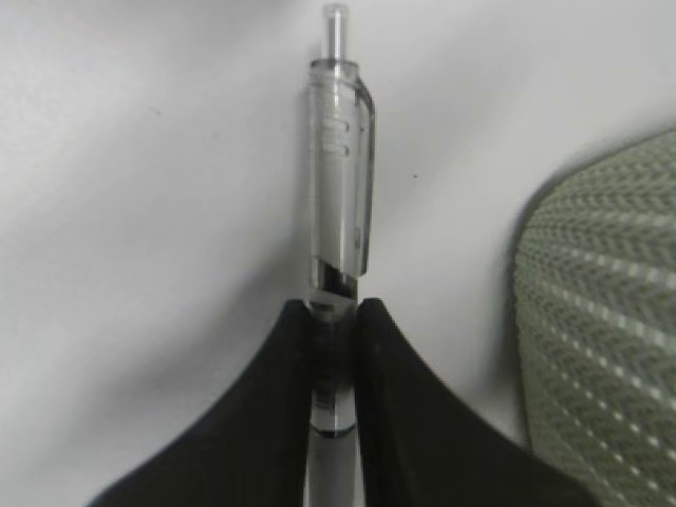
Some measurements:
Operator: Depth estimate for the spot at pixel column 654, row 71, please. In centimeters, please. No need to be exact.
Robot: The spot at pixel column 654, row 71 sits about 16 cm away.
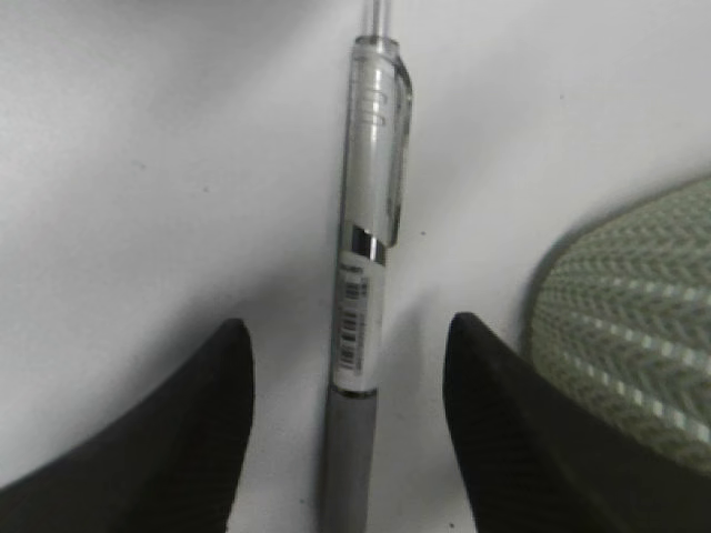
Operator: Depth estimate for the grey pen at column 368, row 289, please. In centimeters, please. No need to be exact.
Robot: The grey pen at column 368, row 289 sits about 13 cm away.
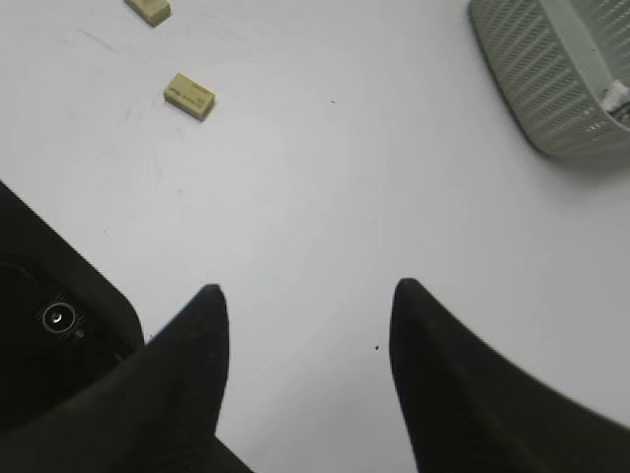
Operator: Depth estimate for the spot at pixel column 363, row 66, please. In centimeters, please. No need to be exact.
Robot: The spot at pixel column 363, row 66 sits about 42 cm away.
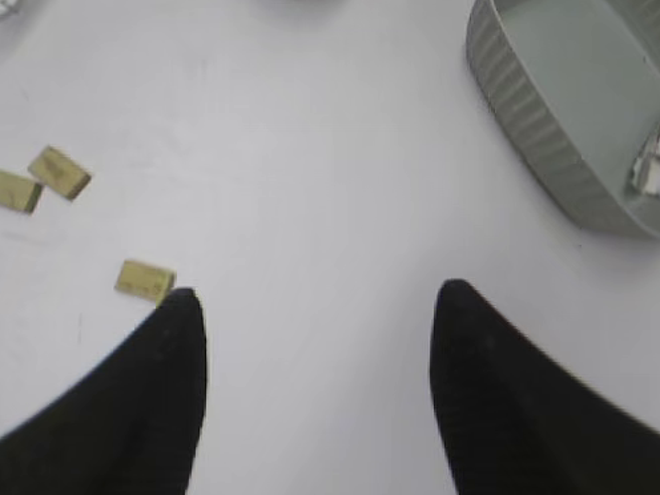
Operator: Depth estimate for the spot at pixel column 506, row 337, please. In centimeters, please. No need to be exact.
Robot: The spot at pixel column 506, row 337 sits about 10 cm away.
